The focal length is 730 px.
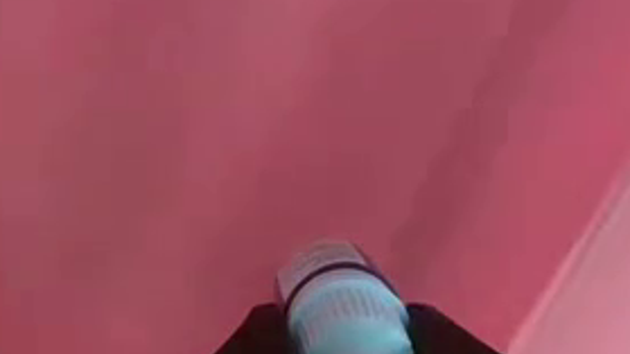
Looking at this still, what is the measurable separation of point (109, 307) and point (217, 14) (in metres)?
0.063

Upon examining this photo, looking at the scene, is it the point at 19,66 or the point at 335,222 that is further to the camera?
the point at 335,222

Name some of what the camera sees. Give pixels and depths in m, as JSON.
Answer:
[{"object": "small white-capped bottle", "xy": [348, 350], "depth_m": 0.092}]

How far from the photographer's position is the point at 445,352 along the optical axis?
0.286ft

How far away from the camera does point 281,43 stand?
0.480ft

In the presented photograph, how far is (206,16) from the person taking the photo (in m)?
0.142

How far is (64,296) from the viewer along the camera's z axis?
0.145 m

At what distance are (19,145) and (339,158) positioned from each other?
2.49 inches

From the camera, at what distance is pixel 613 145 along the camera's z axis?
0.557ft

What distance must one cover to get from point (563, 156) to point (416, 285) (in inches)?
1.72

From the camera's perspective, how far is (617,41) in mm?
165

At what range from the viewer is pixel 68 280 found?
0.475 ft

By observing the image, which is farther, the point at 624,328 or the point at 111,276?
the point at 624,328

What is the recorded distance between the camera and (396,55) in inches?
6.01

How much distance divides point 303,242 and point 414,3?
0.054 metres

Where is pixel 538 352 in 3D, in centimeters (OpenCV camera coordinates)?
(5.4, 4.3, 17.6)

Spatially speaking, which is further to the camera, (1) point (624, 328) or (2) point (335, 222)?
(1) point (624, 328)

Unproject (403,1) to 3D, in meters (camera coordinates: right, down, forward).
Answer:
(0.018, -0.035, 0.151)
